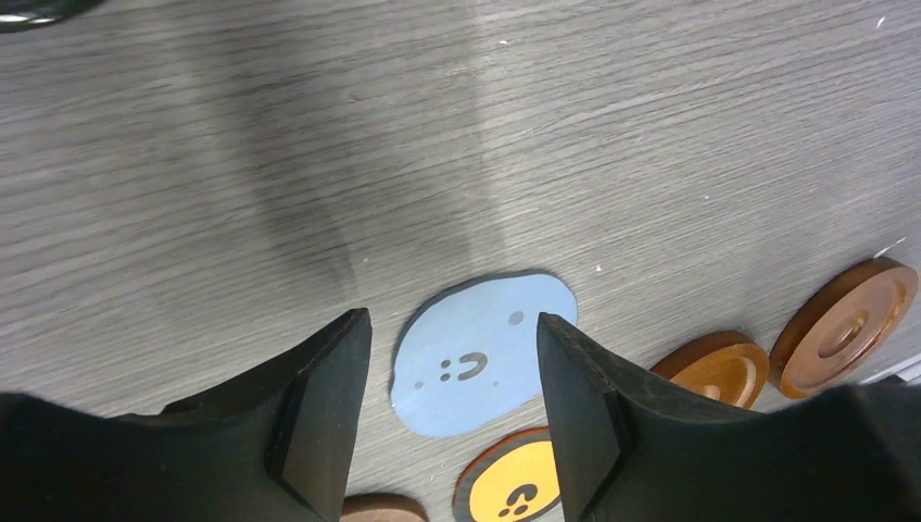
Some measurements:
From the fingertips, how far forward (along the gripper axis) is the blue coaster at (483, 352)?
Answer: 1.5 cm
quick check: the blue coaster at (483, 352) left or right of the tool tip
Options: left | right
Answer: right
